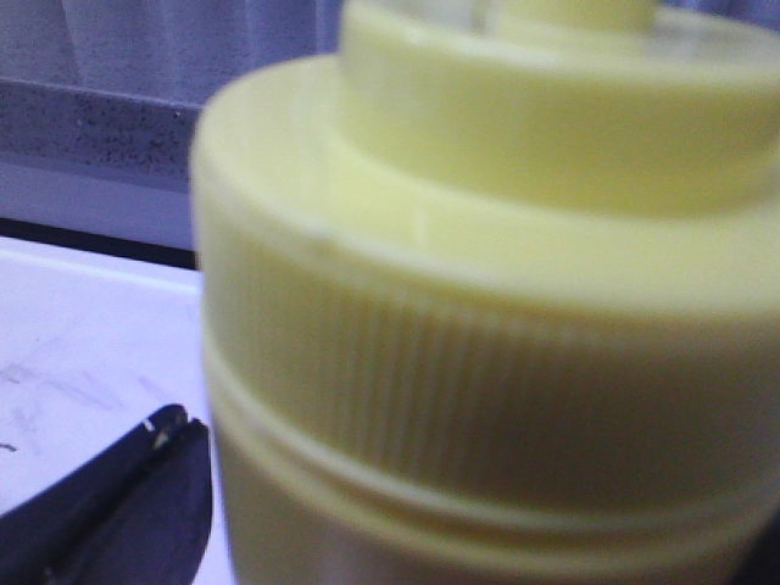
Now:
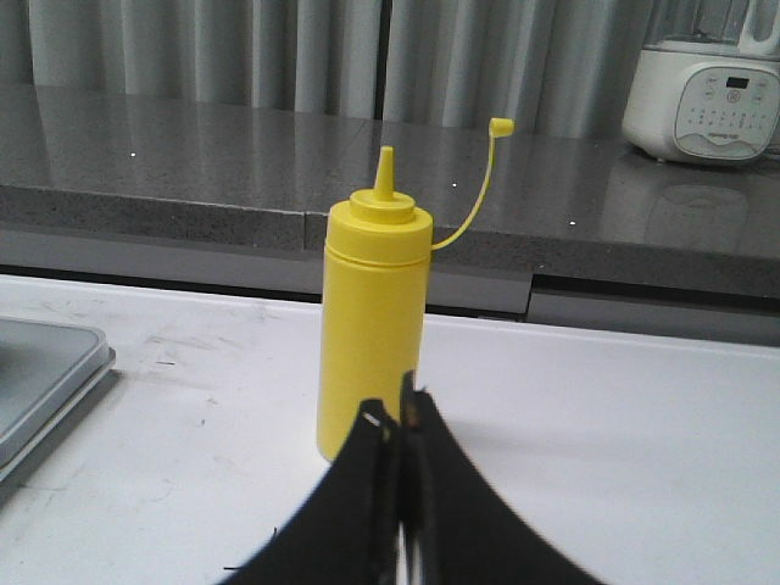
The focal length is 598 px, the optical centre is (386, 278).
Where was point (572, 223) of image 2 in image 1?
out of view
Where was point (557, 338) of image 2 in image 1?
out of view
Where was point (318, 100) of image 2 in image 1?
out of view
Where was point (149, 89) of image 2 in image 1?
out of view
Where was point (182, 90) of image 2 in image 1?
out of view
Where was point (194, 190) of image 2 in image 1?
[135, 70]
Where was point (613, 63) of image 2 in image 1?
out of view
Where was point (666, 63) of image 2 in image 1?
out of view
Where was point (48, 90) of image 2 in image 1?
out of view
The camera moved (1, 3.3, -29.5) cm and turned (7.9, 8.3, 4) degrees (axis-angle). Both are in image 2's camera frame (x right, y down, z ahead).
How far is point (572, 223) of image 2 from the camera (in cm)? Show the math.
Match in image 1: out of view, so can't triangulate
Depth: about 60.2 cm
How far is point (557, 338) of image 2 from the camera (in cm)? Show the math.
Match in image 1: out of view, so can't triangulate
Depth: about 57.8 cm
